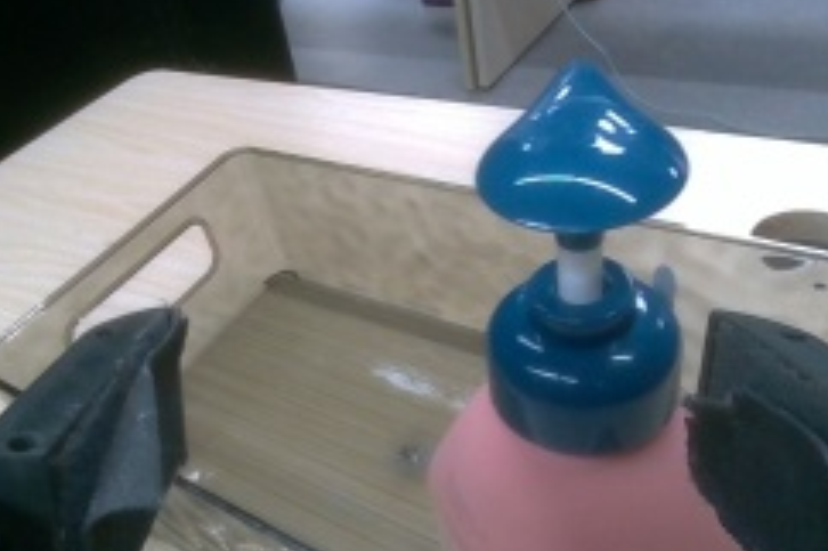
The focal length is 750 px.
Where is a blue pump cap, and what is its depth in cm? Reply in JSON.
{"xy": [583, 169], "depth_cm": 11.7}
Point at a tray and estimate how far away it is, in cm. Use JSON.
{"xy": [340, 268], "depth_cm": 37.2}
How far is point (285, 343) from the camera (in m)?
0.357
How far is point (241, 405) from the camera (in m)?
0.334
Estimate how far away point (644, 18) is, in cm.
213.0
